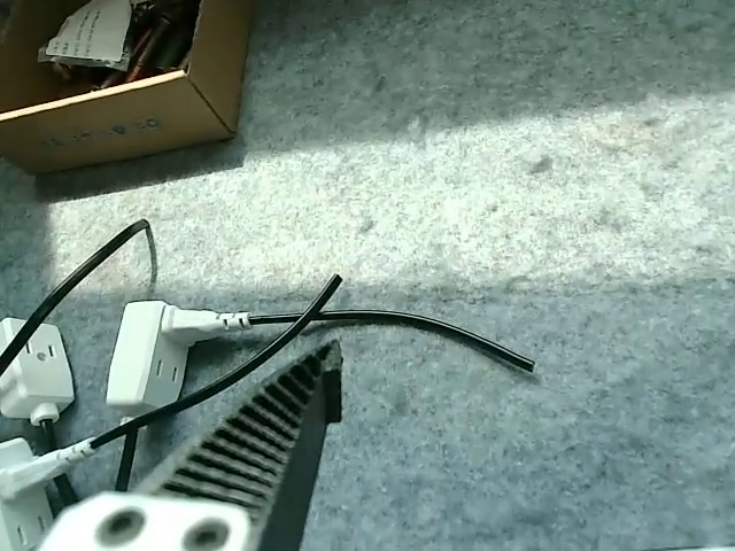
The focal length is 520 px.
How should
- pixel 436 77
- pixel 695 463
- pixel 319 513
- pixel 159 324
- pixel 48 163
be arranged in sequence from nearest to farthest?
pixel 695 463 → pixel 319 513 → pixel 159 324 → pixel 436 77 → pixel 48 163

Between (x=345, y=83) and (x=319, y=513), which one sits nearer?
(x=319, y=513)

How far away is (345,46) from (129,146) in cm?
14.1

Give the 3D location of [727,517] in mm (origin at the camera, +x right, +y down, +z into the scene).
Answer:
(117, 78, 168)

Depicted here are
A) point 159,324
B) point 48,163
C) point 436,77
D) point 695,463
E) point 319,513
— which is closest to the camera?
point 695,463

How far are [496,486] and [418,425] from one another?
0.118 feet

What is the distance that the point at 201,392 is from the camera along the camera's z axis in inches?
8.54

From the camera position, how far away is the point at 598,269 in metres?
0.212

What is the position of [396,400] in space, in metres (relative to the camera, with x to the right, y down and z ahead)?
(0.012, 0.051, 0.213)

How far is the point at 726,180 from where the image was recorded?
212 mm

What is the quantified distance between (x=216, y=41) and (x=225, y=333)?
0.167m

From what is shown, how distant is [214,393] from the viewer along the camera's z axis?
0.715 ft

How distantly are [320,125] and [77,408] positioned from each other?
19.2 centimetres

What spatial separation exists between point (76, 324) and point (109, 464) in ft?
0.268

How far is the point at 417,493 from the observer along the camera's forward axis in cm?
19.6

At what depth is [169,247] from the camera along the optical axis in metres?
0.284

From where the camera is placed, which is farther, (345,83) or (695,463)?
(345,83)

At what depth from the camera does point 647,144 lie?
22.8 centimetres

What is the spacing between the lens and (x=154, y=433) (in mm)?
240

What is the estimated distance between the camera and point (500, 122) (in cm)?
25.5

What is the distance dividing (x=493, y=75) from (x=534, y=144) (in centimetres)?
5.0

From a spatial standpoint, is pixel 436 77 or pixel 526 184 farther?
pixel 436 77

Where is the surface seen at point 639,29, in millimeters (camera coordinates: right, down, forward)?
(133, -121, 254)
